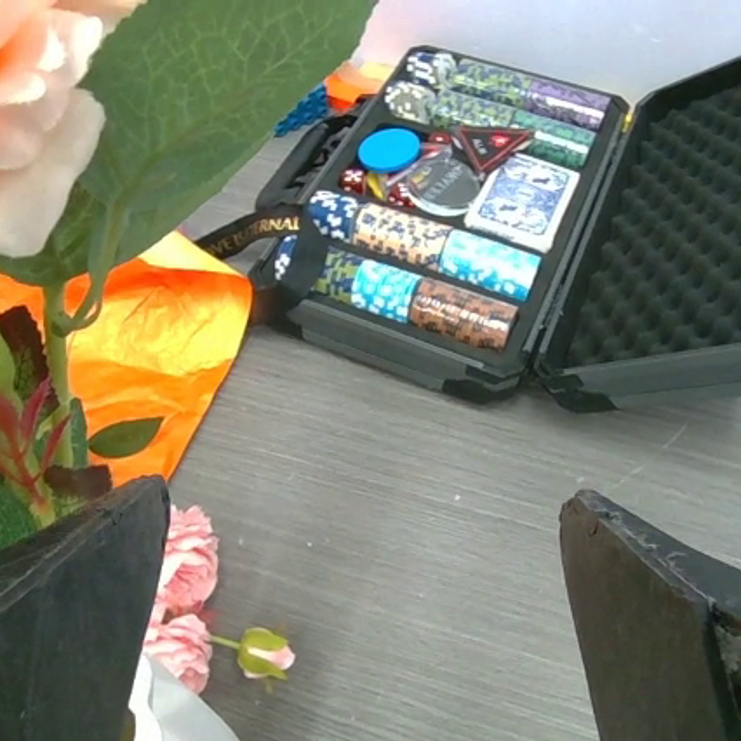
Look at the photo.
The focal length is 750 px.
If the gripper were moved 0.2 meters forward, would its fingertips stop short of the orange paper located at (152, 357)? True or false? true
Which way — left or right — should the gripper slide to avoid the long green stem located at (54, 313)? right
If I nudge the gripper to the left, will it move away from the orange paper located at (152, 357)? True or false? false
Would carrying the long green stem located at (54, 313) to the orange paper located at (152, 357) move it farther from the camera or closer to the camera? farther
